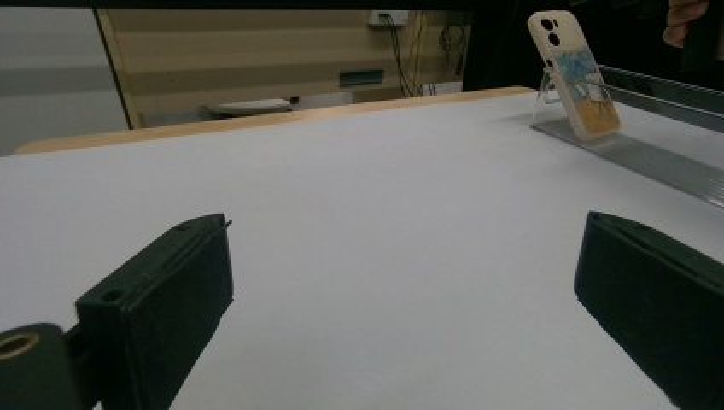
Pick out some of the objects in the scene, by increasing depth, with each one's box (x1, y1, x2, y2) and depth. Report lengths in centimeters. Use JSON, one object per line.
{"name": "phone case", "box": [528, 10, 620, 140], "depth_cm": 45.4}
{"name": "clear acrylic rack", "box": [531, 67, 724, 208], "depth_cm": 47.0}

